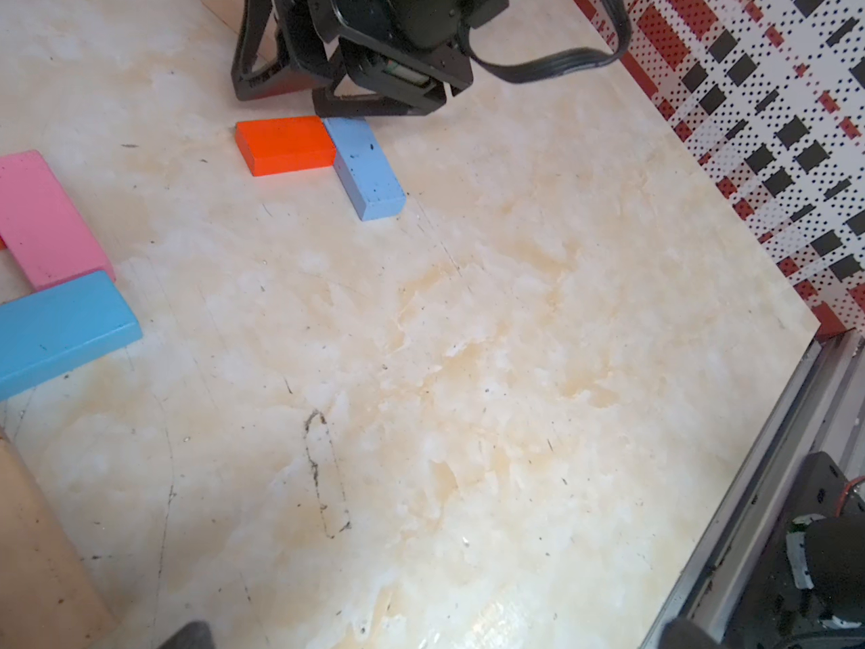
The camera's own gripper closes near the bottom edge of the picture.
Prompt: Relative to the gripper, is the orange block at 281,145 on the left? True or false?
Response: True

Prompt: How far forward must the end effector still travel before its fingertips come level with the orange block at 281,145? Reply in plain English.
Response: Estimated 225 mm.

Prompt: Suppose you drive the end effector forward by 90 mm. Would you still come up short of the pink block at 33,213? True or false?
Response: True

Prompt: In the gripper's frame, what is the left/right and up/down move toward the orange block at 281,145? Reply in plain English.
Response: In the tool frame, pointing the fingers straight at the orange block at 281,145 calls for a shift of 87 mm left and 86 mm up.

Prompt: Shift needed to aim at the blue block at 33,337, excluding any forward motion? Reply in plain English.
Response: The move is 156 mm left and 25 mm up.

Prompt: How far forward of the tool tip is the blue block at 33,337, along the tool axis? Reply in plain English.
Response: Approximately 104 mm.

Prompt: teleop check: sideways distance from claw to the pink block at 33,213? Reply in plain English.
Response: It comes to 169 mm left.

